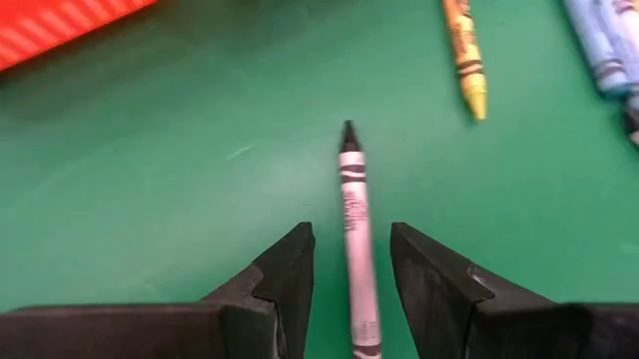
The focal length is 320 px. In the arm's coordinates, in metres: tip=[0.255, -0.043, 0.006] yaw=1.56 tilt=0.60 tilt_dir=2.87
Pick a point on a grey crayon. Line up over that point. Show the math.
Grey crayon: at (353, 239)
Where the gripper would land: (348, 240)
Error right in the image: about 0.002 m
Error up in the image: about 0.001 m
Image right, in the arm's axes = (cos(yaw), sin(yaw)) = (cos(1.56), sin(1.56)) = (0.011, 1.000)
Image up, in the arm's axes = (-sin(yaw), cos(yaw)) = (-1.000, 0.011)
Move = error right * image right + error up * image up = 0.002 * (0.011, 1.000) + 0.001 * (-1.000, 0.011) = (-0.001, 0.002) m
Target = tip + move = (0.255, -0.043) + (-0.001, 0.002) = (0.254, -0.041) m
Length of the move = sqrt((-0.001)^2 + 0.002^2) = 0.002 m
Lined up before moving (within 0.02 m)? 0.002 < 0.02, so yes
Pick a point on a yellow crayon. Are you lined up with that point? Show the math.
Yellow crayon: at (466, 55)
Where the gripper would land: (348, 240)
Error right in the image: about 0.048 m
Error up in the image: about 0.074 m
Image right, in the arm's axes = (cos(yaw), sin(yaw)) = (cos(1.56), sin(1.56)) = (0.011, 1.000)
Image up, in the arm's axes = (-sin(yaw), cos(yaw)) = (-1.000, 0.011)
Move = error right * image right + error up * image up = 0.048 * (0.011, 1.000) + 0.074 * (-1.000, 0.011) = (-0.073, 0.049) m
Target = tip + move = (0.255, -0.043) + (-0.073, 0.049) = (0.182, 0.006) m
Length of the move = sqrt((-0.073)^2 + 0.049^2) = 0.088 m
Lined up (within 0.02 m)? 0.088 >= 0.02, so no
